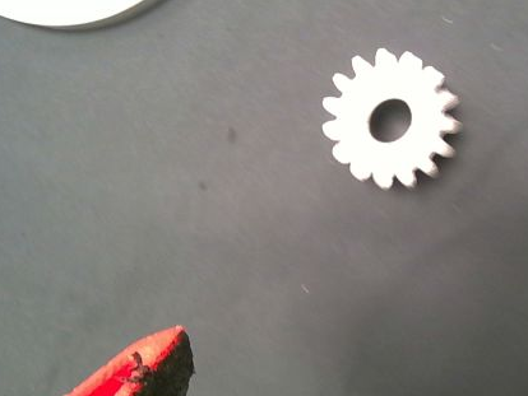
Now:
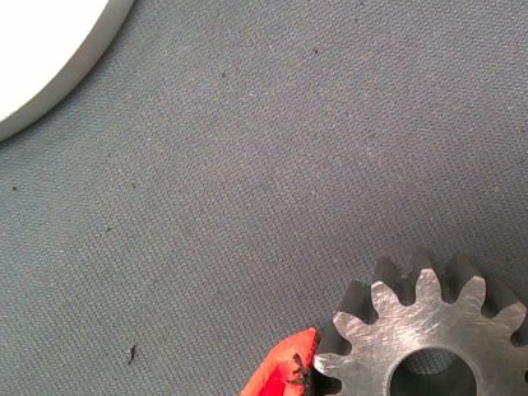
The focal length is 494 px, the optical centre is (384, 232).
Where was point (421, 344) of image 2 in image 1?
[383, 97]
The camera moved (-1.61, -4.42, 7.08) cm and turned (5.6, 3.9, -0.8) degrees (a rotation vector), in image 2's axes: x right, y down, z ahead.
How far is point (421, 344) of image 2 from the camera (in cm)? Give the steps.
Same point in image 1: (383, 97)
Lens distortion: small
Without the rotation = (383, 97) rotated by (-5.6, -3.9, 0.8) degrees = (351, 147)
Shift in y = 147 - 344 = -197 px
Pixels from centre = 147 - 232 = -85 px
Depth = (focal length * move down - pixels from centre * move ahead) / shift = (494 * (-4.42) - (-85) * 7.08) / (-197) = (-2183.48 - (-601.8)) / (-197) = -1581.68 / (-197) = 8.0 cm
